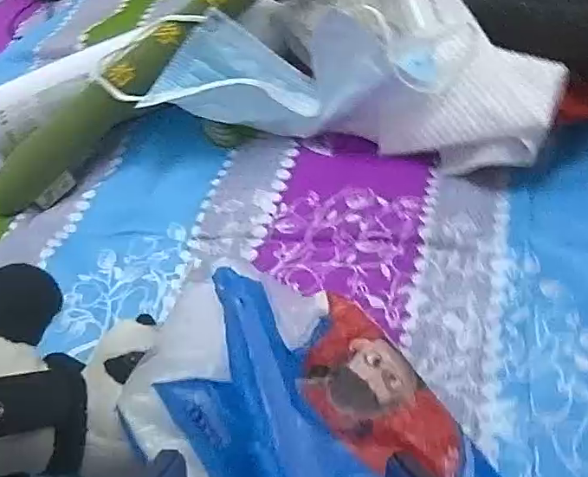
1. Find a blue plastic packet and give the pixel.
column 326, row 409
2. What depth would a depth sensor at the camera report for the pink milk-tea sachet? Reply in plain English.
I don't see the pink milk-tea sachet anywhere in the frame.
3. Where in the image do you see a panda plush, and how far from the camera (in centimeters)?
column 31, row 348, 22.0 cm
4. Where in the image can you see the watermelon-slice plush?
I'd need a view that shows the watermelon-slice plush, and this one doesn't.
